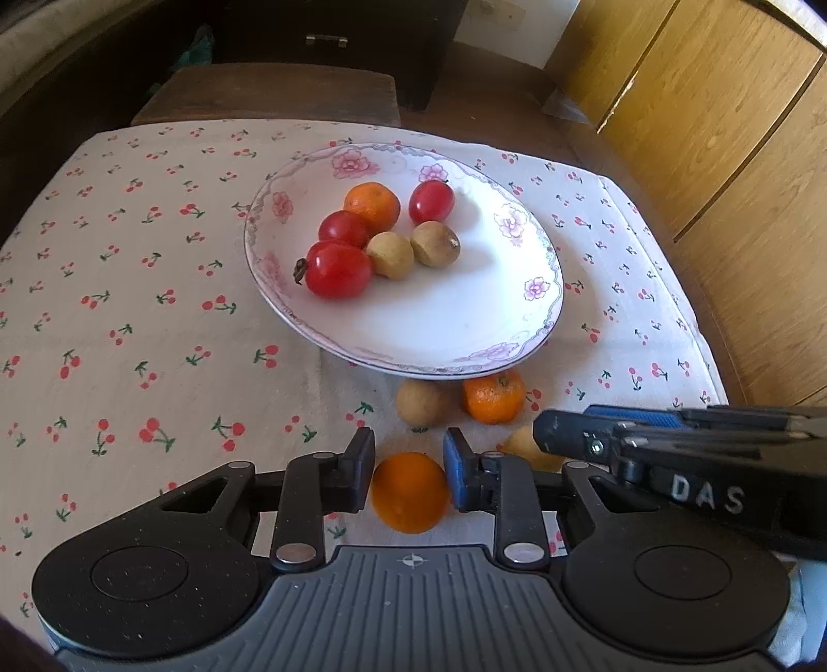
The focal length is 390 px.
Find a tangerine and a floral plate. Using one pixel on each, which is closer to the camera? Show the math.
Tangerine: at (493, 395), depth ≈ 18.0 cm
Floral plate: at (465, 315), depth ≈ 21.9 cm
Comparison: 18.0 < 21.9
Closer: tangerine
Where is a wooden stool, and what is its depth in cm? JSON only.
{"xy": [269, 95], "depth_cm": 30.9}
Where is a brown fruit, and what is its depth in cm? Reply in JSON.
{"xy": [422, 403], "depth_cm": 17.1}
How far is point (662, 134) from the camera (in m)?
0.63
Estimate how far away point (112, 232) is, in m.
0.19
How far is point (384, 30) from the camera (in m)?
0.62
